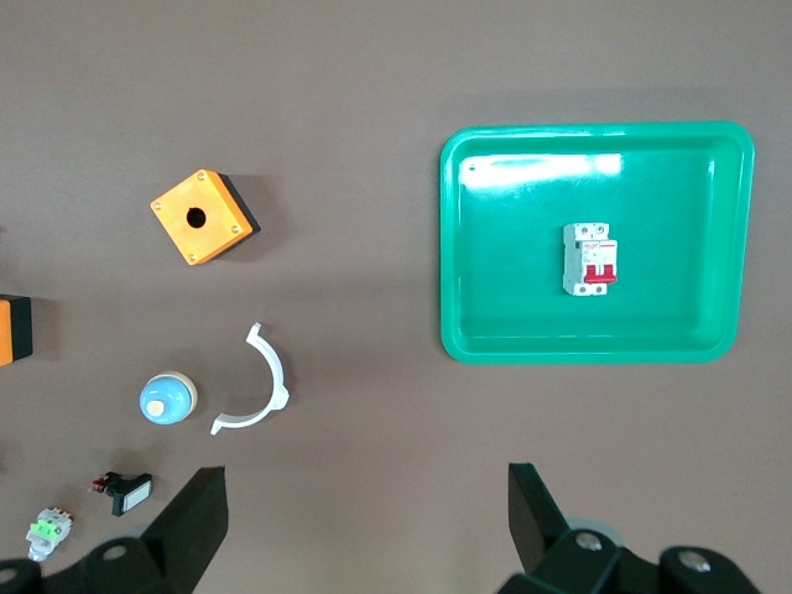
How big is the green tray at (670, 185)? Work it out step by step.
Physical size: about 33.5 cm
Edges: (441, 242), (744, 242)
Size in the image = 744 - 441 = 303 px
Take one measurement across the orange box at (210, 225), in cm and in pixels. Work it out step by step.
Physical size: about 8.4 cm
Edges: (182, 182), (227, 250)
Size in the image = sqrt((227 - 182)^2 + (250 - 182)^2) = 82 px
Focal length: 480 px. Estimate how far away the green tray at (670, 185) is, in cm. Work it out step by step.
Depth = focal length * physical size / size in the image = 480 * 33.5 / 303 = 53.1 cm
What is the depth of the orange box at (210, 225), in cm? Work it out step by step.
Depth = focal length * physical size / size in the image = 480 * 8.4 / 82 = 49.2 cm
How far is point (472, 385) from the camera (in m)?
0.589
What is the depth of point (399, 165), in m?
0.547
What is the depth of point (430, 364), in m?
0.587
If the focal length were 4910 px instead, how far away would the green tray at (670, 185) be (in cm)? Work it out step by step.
Depth = focal length * physical size / size in the image = 4910 * 33.5 / 303 = 542.9 cm
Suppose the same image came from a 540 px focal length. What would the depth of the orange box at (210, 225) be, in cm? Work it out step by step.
Depth = focal length * physical size / size in the image = 540 * 8.4 / 82 = 55.3 cm
